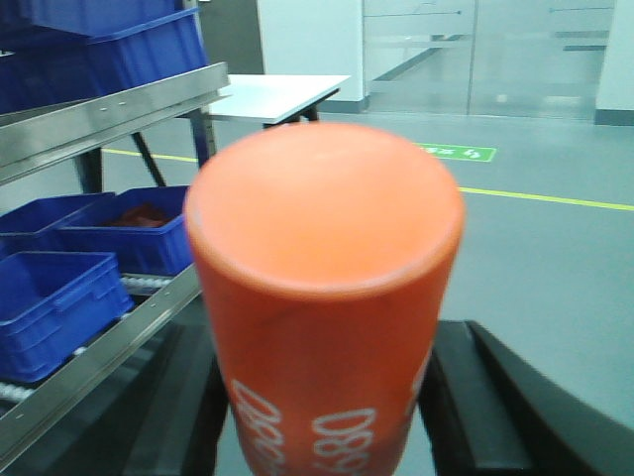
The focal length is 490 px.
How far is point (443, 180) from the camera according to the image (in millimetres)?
87

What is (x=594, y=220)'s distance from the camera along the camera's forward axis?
2652 millimetres

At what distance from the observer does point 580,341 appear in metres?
1.87

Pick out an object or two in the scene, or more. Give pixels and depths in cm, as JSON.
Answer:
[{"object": "capacitor", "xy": [327, 297], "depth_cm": 7.0}]

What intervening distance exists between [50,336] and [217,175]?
3.719ft

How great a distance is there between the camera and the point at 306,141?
9.4cm

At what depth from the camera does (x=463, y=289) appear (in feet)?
7.33

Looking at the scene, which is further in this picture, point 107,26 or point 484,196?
point 484,196

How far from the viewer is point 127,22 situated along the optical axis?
3.664ft

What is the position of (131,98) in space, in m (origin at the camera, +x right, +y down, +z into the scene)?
(-0.391, -0.263, 1.046)

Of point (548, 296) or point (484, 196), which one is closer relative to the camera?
point (548, 296)

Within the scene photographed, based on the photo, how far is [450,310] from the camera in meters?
2.11

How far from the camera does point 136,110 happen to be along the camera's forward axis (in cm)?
106.2

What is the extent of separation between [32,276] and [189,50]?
72.3cm

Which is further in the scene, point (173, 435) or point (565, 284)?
point (565, 284)

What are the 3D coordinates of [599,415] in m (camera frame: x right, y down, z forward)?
(0.046, 0.031, 0.080)

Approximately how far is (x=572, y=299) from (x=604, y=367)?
1.321 feet

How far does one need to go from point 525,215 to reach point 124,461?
296.1 centimetres
